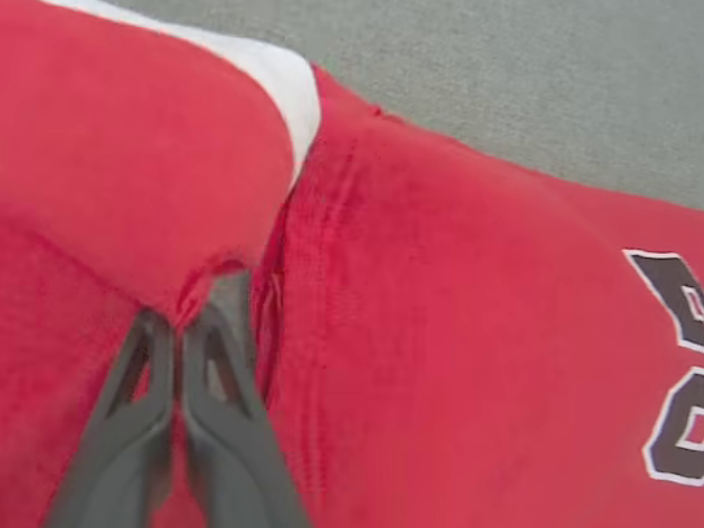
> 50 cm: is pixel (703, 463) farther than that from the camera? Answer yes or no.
no
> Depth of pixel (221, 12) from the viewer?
Pixel (221, 12) has a depth from the camera of 24.1 cm.
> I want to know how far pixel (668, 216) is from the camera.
Measured from the camera, pixel (668, 216) is 28.8 cm away.
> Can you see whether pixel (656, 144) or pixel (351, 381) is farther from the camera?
From the camera's viewpoint, the farther of pixel (656, 144) and pixel (351, 381) is pixel (656, 144).
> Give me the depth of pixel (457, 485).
Relative to the camera, pixel (457, 485) sits at a depth of 21.1 cm.
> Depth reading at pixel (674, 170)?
The range from the camera to pixel (674, 170) is 32.3 cm.
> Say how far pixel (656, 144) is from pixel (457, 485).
The vector from pixel (656, 144) to pixel (457, 485) has a length of 19.6 cm.
